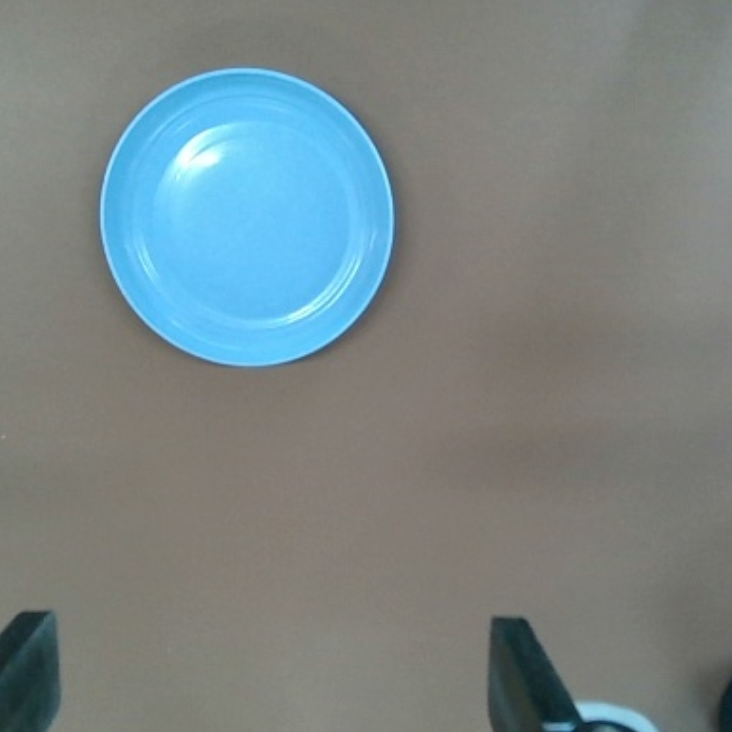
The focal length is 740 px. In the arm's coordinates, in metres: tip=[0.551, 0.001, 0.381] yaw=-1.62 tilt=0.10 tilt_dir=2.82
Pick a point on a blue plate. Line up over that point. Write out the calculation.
Blue plate: pixel (245, 194)
Spot straight below the gripper: (322, 341)
Offset right in the picture ≈ -0.053 m
Offset up in the picture ≈ 0.102 m
Picture right, in the arm's axes = (cos(yaw), sin(yaw)) = (cos(-1.62), sin(-1.62)) = (-0.049, -0.999)
Picture up, in the arm's axes = (-sin(yaw), cos(yaw)) = (0.999, -0.049)
Move = offset right × picture right + offset up × picture up = -0.053 × (-0.049, -0.999) + 0.102 × (0.999, -0.049) = (0.104, 0.048) m
Target = tip + move = (0.551, 0.001) + (0.104, 0.048) = (0.655, 0.049) m
Length of the move = √(0.104² + 0.048²) = 0.115 m
Lined up before moving (within 0.02 m)? 0.115 ≥ 0.02, so no
